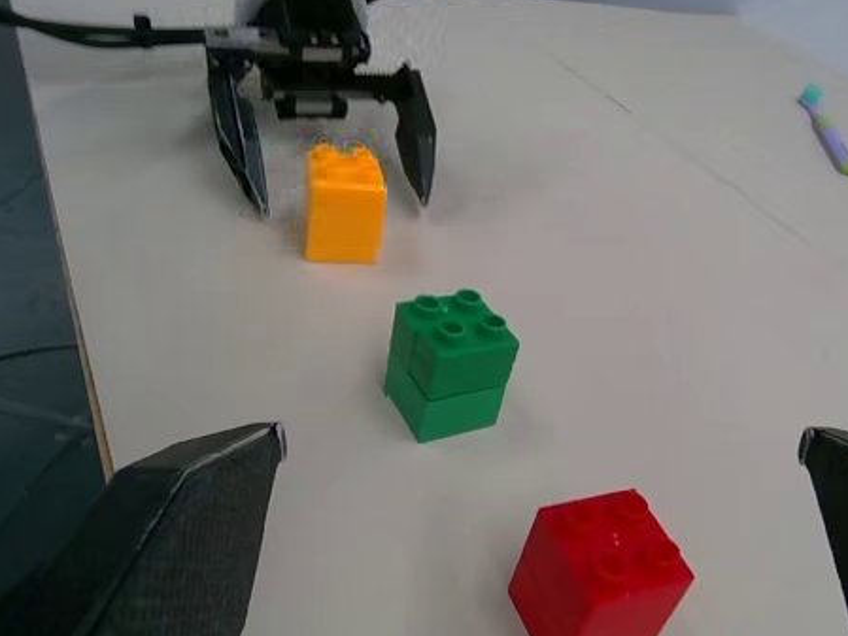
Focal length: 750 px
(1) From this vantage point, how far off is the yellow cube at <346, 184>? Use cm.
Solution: ~29.4 centimeters.
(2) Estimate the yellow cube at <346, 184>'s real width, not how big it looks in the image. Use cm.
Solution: ~3.1 centimeters.
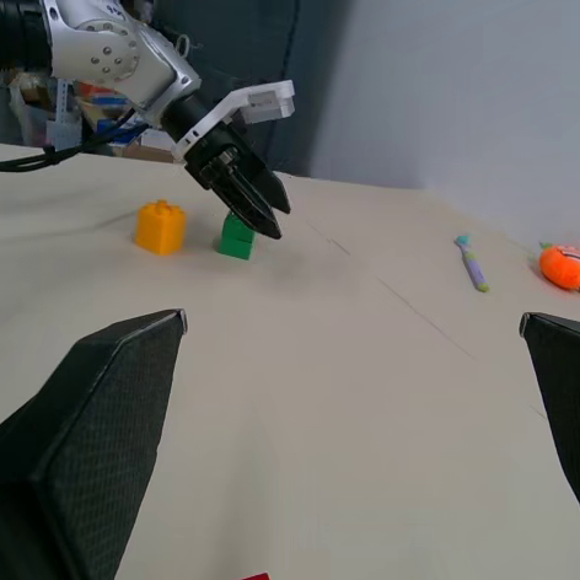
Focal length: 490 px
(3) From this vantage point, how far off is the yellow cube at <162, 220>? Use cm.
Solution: ~41.7 centimeters.
